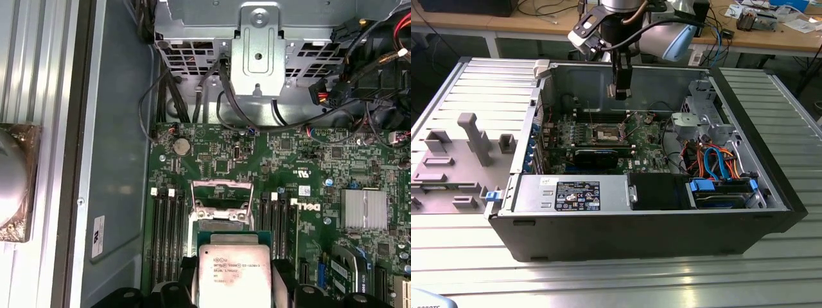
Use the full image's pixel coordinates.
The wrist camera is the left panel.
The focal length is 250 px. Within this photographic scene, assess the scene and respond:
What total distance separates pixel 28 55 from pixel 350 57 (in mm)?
413

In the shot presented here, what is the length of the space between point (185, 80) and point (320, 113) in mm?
175

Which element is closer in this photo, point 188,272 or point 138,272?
point 188,272

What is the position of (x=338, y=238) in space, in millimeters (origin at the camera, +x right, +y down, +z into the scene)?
(150, 92, 285)

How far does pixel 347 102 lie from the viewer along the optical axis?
0.274 m

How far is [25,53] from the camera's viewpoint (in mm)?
363

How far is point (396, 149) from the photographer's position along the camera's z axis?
28.6cm

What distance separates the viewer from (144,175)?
0.301m

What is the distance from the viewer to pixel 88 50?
16.7cm

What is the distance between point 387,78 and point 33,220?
44.0 cm

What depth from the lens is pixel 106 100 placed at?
18.5 cm

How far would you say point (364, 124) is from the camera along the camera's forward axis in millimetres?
288

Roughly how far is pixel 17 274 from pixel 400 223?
481mm

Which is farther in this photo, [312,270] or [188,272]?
[312,270]

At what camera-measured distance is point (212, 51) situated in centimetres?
25.7

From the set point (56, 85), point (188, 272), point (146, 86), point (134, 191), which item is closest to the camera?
point (188, 272)

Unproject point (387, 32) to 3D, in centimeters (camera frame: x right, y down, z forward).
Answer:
(15.5, -10.7, 21.4)
